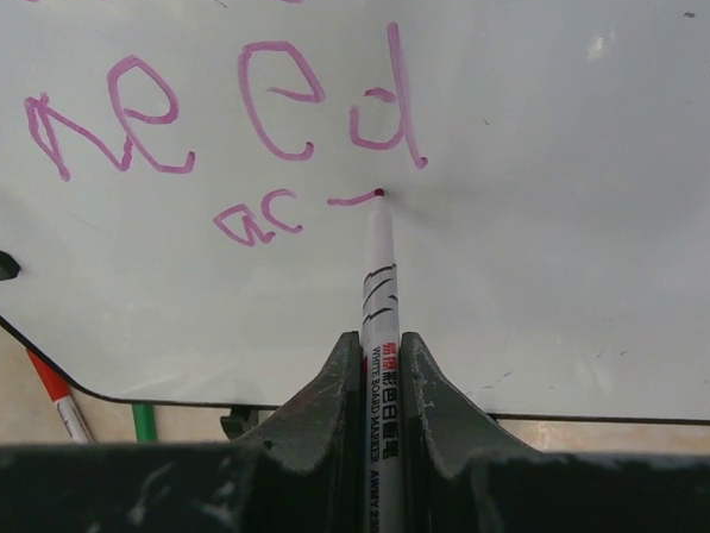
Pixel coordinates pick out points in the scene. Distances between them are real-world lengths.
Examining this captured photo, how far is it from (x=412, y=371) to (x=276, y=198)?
9.9cm

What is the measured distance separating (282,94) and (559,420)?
0.25 meters

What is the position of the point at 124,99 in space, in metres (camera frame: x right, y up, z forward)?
(-0.069, 0.050, 0.161)

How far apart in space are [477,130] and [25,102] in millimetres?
140

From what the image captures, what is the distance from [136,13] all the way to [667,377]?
26.5 centimetres

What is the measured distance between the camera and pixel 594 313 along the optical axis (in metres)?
0.21

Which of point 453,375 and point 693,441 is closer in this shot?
point 453,375

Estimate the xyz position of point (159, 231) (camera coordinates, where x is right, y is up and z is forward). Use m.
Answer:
(-0.075, 0.014, 0.207)

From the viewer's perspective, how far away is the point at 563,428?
1.004 feet

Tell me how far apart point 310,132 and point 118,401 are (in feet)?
0.85

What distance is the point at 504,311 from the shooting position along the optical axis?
0.711 ft

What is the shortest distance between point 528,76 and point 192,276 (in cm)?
15.9

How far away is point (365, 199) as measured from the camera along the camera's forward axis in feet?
0.58

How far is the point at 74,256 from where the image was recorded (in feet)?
0.74

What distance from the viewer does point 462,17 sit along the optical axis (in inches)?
4.96

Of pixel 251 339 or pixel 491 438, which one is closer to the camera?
pixel 491 438

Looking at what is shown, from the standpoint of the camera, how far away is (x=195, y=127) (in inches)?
6.53

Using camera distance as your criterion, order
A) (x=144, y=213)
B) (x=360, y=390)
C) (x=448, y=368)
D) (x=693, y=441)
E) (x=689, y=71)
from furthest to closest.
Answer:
(x=693, y=441) → (x=448, y=368) → (x=144, y=213) → (x=689, y=71) → (x=360, y=390)

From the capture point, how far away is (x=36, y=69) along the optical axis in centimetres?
15.8

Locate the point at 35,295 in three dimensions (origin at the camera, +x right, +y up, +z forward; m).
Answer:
(-0.151, -0.014, 0.256)

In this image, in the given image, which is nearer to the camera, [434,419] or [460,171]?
[434,419]

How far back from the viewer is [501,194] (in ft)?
0.55

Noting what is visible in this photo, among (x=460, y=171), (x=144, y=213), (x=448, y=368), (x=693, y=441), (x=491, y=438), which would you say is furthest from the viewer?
(x=693, y=441)
